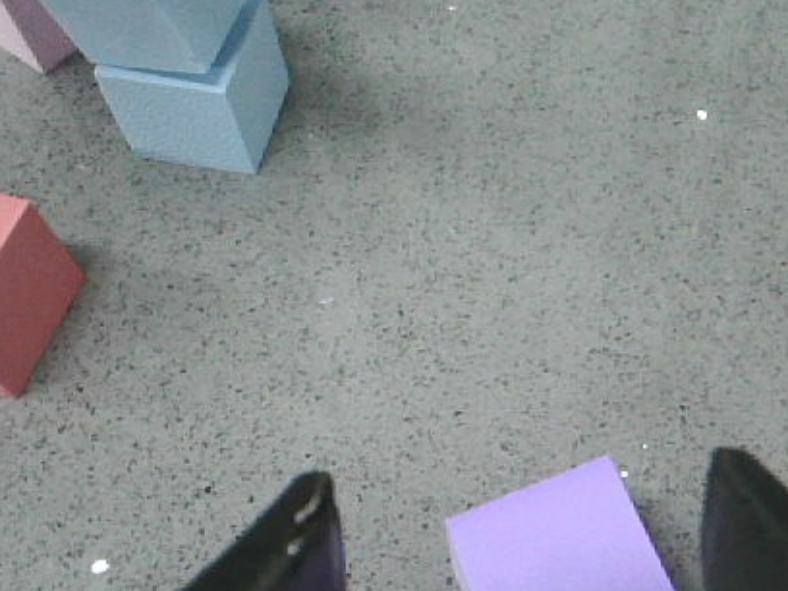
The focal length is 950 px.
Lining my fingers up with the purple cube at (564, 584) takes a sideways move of 1.2 centimetres right.
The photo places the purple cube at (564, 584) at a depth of 30.7 centimetres.
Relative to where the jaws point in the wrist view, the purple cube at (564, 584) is 13.0 centimetres down.
